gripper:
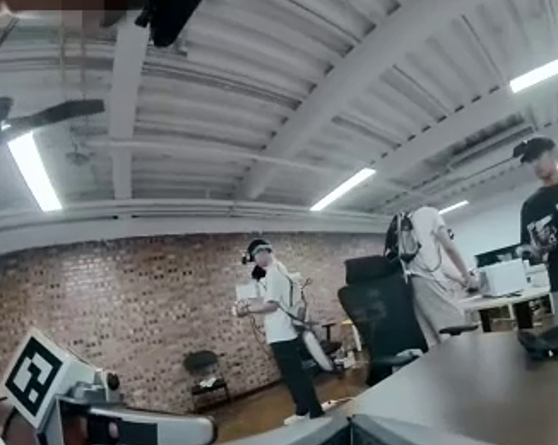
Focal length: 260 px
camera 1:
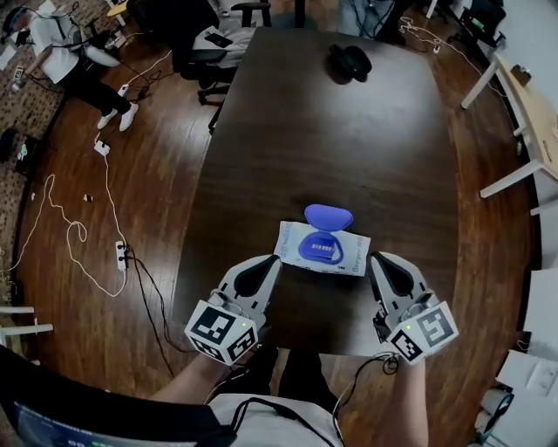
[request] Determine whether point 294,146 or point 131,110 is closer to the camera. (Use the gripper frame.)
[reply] Point 131,110.
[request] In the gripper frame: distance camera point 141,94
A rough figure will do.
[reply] 2.2 m.
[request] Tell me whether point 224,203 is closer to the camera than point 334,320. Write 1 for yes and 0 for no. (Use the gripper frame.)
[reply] 1
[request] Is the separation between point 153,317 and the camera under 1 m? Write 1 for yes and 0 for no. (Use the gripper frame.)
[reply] 0
